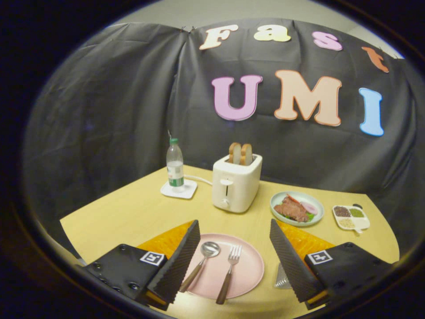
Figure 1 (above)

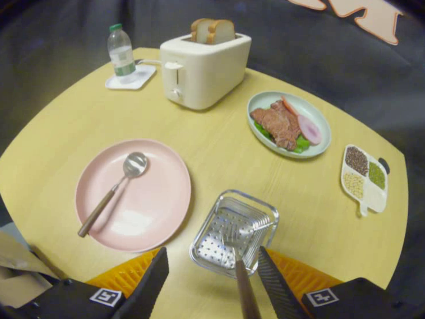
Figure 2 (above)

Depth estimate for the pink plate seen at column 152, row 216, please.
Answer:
284 mm
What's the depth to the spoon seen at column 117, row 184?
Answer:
294 mm
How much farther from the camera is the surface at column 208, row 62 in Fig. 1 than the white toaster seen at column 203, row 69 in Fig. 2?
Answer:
415 mm
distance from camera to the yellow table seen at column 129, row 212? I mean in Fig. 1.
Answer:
421 mm
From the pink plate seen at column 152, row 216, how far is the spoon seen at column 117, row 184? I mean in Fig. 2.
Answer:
88 mm
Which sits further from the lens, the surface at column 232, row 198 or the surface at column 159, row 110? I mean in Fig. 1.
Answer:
the surface at column 159, row 110
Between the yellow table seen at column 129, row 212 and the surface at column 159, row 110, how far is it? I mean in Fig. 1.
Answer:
734 mm
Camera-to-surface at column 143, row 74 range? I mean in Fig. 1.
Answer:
695 mm
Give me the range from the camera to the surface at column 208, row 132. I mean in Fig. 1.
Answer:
836 mm
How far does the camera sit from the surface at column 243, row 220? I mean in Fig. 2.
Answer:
276 mm
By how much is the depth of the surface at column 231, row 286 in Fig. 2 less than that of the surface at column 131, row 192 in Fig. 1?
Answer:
313 mm
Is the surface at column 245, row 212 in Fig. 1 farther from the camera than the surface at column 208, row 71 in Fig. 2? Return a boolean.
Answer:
true
